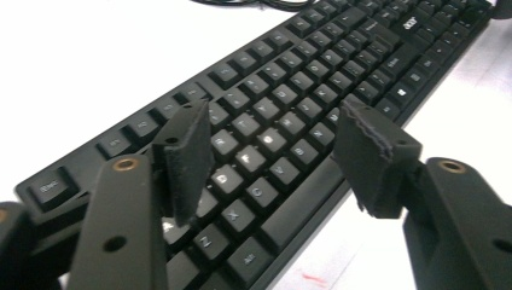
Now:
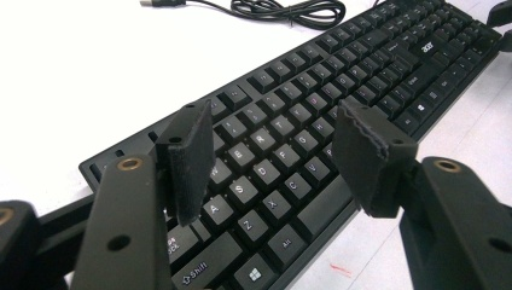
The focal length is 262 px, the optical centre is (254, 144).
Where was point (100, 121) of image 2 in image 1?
[47, 132]
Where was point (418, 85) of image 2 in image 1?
[399, 67]
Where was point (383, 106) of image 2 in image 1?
[360, 94]
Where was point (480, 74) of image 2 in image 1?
[467, 49]
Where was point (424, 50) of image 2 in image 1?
[406, 27]
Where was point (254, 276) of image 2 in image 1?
out of view
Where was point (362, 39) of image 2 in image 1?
[337, 19]
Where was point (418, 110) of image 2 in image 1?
[399, 95]
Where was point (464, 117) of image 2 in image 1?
[450, 99]
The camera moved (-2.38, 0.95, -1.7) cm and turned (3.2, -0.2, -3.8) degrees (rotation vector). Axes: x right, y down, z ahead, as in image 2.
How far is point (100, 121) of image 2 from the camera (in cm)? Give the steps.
In image 1: (47, 132)
Lens distortion: small
With the camera's turn undone = (47, 132) rotated by (-3.2, 0.2, 3.8) degrees = (50, 133)
Shift in x = 50 - 100 = -50 px
Pixels from centre = 50 - 254 = -204 px
Depth = (focal length · move right - pixels from centre · move ahead) / shift = (262 · (-2.38) - (-204) · (-1.7)) / (-50) = (-623.56 - 346.8) / (-50) = -970.36 / (-50) = 19.4 cm
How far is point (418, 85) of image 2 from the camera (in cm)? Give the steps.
In image 1: (399, 67)
Lens distortion: small
With the camera's turn undone = (399, 67) rotated by (-3.2, 0.2, 3.8) degrees = (402, 92)
Shift in x = 402 - 418 = -16 px
Pixels from centre = 402 - 254 = 148 px
Depth = (focal length · move right - pixels from centre · move ahead) / shift = (262 · (-2.38) - 148 · (-1.7)) / (-16) = (-623.56 - (-251.6)) / (-16) = -371.96 / (-16) = 23.2 cm
